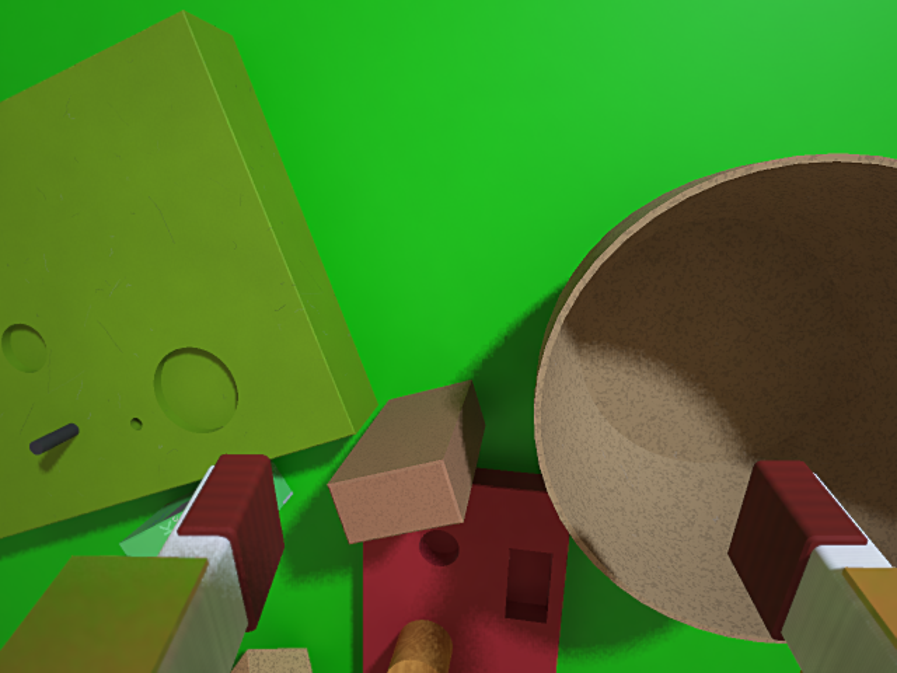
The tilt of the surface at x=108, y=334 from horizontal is 0 degrees.
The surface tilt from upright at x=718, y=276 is 90 degrees.
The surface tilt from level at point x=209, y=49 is 90 degrees.
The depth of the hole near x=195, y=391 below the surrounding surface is 5 mm.
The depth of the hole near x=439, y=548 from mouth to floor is 9 mm.
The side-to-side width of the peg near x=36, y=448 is 6 mm.
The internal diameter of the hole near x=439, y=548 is 17 mm.
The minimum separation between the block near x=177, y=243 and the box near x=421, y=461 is 6 mm.
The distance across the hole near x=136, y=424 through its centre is 5 mm.
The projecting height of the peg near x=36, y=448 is 18 mm.
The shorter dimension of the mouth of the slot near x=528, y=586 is 18 mm.
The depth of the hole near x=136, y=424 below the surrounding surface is 5 mm.
